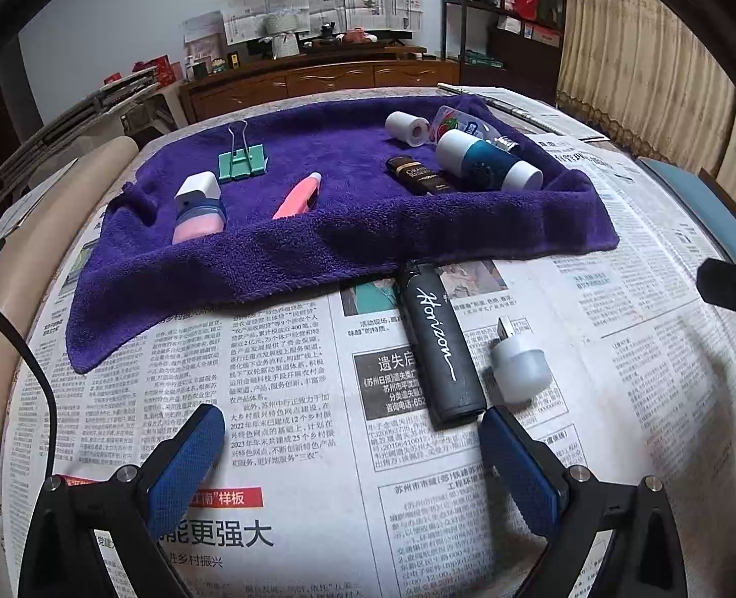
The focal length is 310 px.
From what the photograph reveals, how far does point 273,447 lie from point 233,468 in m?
0.019

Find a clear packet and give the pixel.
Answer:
(459, 123)

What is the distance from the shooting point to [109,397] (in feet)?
0.381

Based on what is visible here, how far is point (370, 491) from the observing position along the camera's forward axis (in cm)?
9.6

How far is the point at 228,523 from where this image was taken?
0.282 feet

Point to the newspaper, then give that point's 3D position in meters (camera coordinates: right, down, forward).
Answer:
(267, 372), at (-0.043, 0.032, 0.127)

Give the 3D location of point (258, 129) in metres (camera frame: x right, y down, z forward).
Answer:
(-0.107, -0.172, 0.264)

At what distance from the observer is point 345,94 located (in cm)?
42.8

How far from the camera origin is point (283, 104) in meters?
0.414

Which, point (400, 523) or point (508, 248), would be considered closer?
point (400, 523)

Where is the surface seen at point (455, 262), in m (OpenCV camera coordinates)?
(0.049, -0.021, 0.167)

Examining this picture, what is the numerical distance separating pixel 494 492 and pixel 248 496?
0.306 feet

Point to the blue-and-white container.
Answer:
(487, 166)

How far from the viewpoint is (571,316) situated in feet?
0.468

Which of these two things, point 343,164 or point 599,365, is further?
point 343,164

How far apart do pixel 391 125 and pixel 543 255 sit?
0.175m

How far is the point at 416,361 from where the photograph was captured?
0.130m

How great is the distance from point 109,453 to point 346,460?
11.9 cm

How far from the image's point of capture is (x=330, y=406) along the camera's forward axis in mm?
118

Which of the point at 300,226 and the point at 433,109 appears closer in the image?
the point at 300,226
